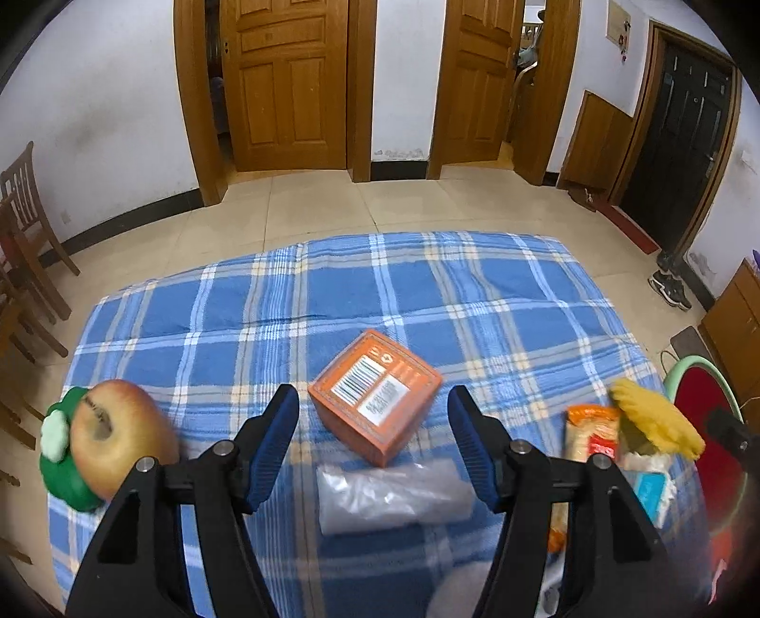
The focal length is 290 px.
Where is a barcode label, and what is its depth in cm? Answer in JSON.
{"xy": [360, 378], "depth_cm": 12.1}
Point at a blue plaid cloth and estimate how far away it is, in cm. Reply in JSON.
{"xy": [505, 314], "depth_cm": 20.9}
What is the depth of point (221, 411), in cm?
15.3
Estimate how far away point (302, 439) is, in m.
0.15
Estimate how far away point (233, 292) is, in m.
0.21
